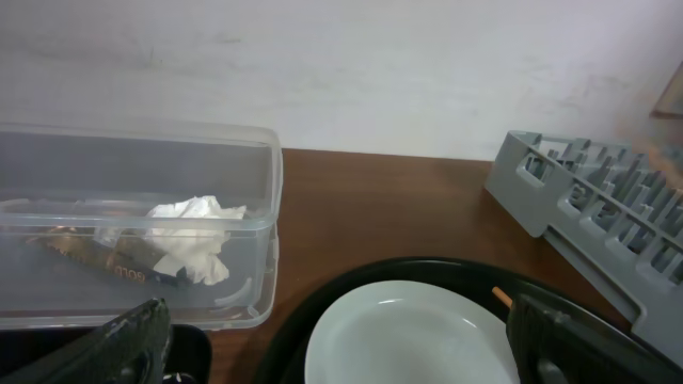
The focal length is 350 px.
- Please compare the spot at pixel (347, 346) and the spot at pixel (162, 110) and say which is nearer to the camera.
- the spot at pixel (347, 346)
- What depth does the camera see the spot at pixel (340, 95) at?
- 601 mm
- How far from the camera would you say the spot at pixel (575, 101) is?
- 693 mm
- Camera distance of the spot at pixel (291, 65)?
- 562 mm
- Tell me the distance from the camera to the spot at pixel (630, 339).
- 311 mm
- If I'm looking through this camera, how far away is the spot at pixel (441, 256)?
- 418 mm
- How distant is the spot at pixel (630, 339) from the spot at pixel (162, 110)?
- 661 mm
